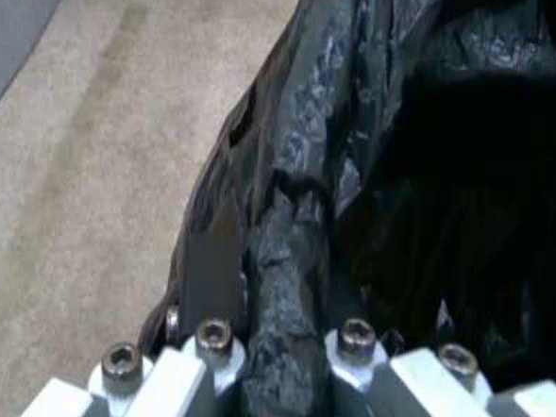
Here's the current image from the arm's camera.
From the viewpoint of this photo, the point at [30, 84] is 0.663 m away.
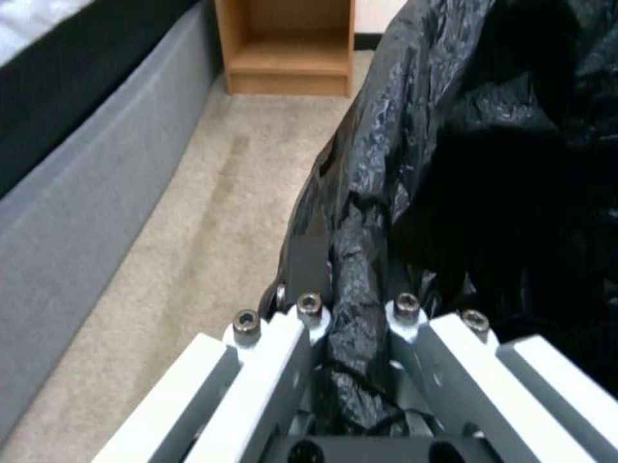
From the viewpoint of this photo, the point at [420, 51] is 0.134 m away.
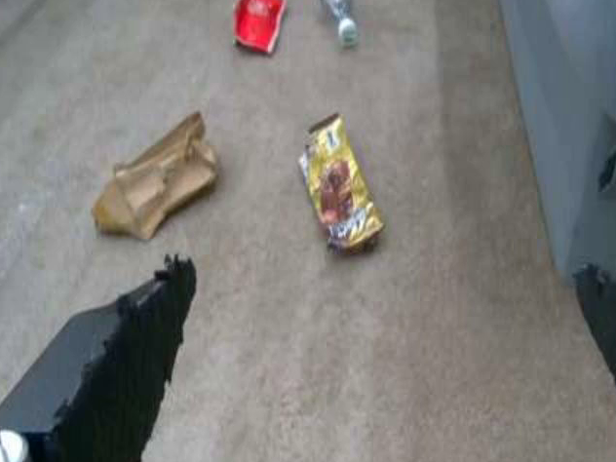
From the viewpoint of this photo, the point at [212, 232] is 0.657 m away.
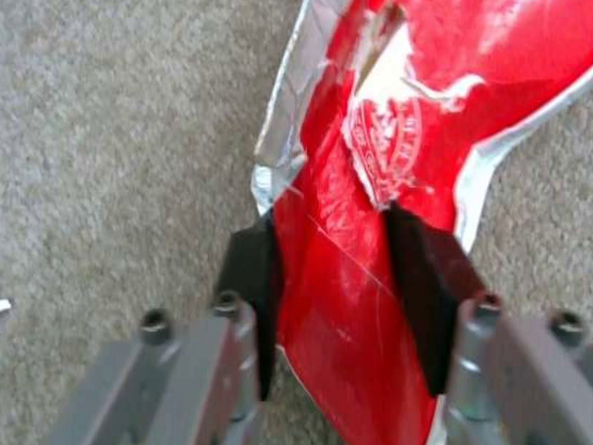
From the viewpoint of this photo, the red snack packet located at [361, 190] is 0.120 m away.
